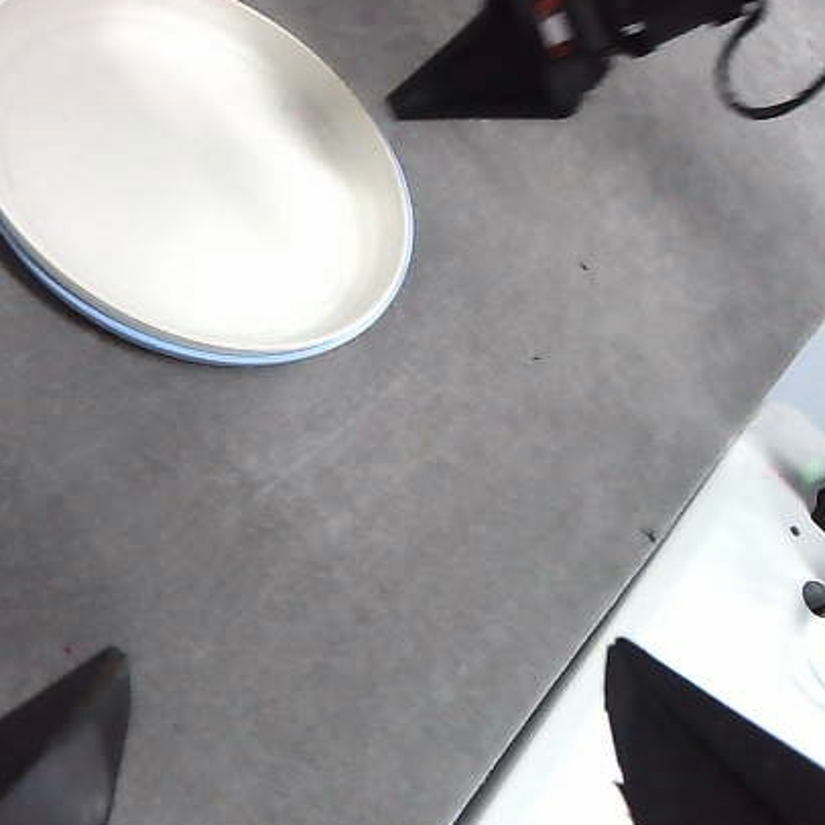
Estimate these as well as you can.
The arm's lateral step to align the jaws with the white plate near (177,161) is 0.092 metres to the left.
Relative to the camera, the white plate near (177,161) sits at a depth of 0.437 metres.
